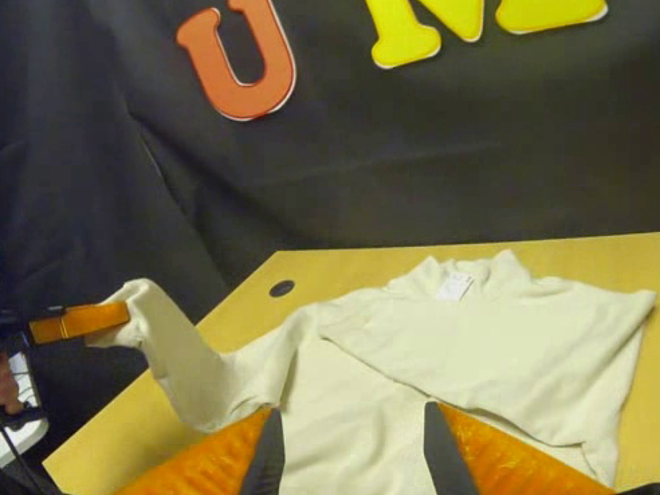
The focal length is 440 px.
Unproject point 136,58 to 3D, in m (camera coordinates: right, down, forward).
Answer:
(-0.463, -0.495, 0.848)

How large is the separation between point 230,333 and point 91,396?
2.273ft

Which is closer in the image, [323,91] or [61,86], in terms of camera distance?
[323,91]

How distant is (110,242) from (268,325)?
1.863 ft

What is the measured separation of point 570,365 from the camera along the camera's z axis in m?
0.368

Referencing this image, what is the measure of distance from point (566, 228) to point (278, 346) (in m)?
0.490

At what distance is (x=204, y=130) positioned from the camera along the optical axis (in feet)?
2.956

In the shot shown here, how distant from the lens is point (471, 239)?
721 mm

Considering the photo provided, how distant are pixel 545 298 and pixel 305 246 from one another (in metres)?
0.574

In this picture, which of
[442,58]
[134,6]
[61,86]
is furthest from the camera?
[61,86]

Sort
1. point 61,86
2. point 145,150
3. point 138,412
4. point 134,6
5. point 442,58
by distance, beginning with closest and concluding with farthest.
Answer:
point 442,58 → point 138,412 → point 134,6 → point 61,86 → point 145,150

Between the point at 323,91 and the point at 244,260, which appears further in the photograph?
the point at 244,260

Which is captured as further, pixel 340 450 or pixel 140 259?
pixel 140 259

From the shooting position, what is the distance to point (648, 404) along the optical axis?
30.4 centimetres

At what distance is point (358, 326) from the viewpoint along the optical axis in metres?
0.618

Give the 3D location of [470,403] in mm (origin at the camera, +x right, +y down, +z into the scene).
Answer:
(137, 177, 387)

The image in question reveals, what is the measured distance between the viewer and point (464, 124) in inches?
23.61

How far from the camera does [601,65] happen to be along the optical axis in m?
0.433

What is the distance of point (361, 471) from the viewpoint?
371mm

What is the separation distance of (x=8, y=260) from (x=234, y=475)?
1226 mm

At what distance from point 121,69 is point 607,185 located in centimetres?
106.9

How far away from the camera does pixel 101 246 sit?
1006mm

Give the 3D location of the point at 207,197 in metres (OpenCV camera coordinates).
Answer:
(-0.311, -0.140, 1.051)
